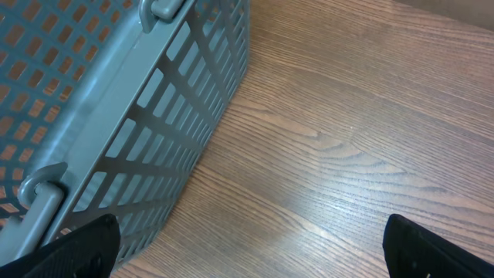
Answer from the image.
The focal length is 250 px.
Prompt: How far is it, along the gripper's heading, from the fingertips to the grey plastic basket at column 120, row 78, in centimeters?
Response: 5.9

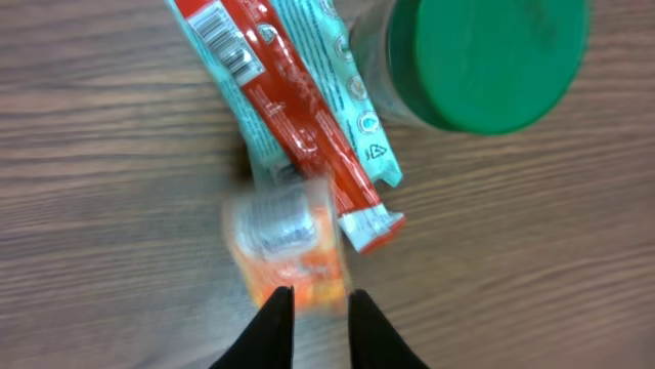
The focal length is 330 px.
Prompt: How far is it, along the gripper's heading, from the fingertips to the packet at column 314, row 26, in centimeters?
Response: 8.8

